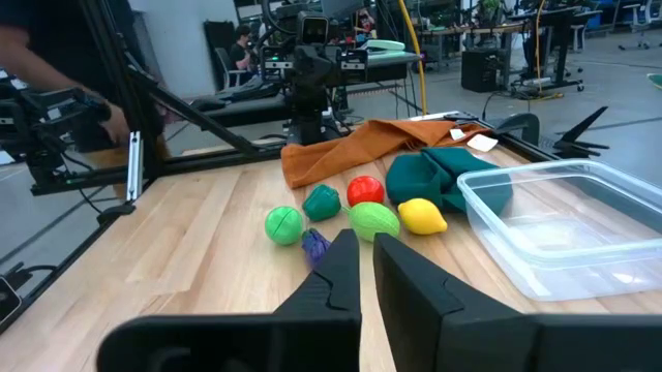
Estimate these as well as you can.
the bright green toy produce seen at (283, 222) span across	1.8in.
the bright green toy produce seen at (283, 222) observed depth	16.5in.
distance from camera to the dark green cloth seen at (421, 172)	20.7in.
